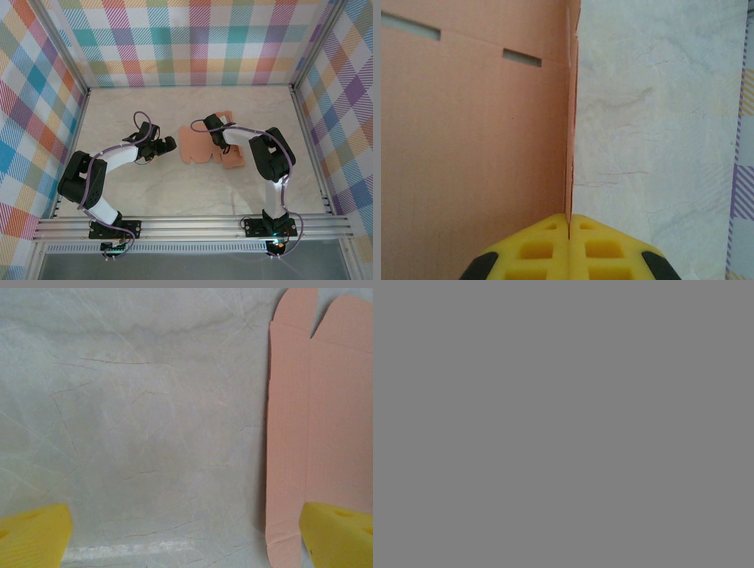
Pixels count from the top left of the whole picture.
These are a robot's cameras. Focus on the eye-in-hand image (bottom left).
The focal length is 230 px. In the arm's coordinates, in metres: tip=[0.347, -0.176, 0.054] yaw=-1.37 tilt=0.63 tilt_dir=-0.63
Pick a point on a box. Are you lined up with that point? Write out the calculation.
Box: at (315, 422)
Going straight down, the gripper lands at: (154, 491)
Offset right in the picture ≈ 0.133 m
Offset up in the picture ≈ 0.035 m
Picture right, in the arm's axes = (cos(yaw), sin(yaw)) = (cos(-1.37), sin(-1.37)) = (0.199, -0.980)
Picture up, in the arm's axes = (-sin(yaw), cos(yaw)) = (0.980, 0.199)
Move = offset right · picture right + offset up · picture up = 0.133 · (0.199, -0.980) + 0.035 · (0.980, 0.199) = (0.061, -0.123) m
New position = tip + move = (0.347, -0.176) + (0.061, -0.123) = (0.408, -0.299) m
Length of the move = √(0.061² + (-0.123)²) = 0.137 m
Lined up (within 0.02 m)? 0.137 ≥ 0.02, so no
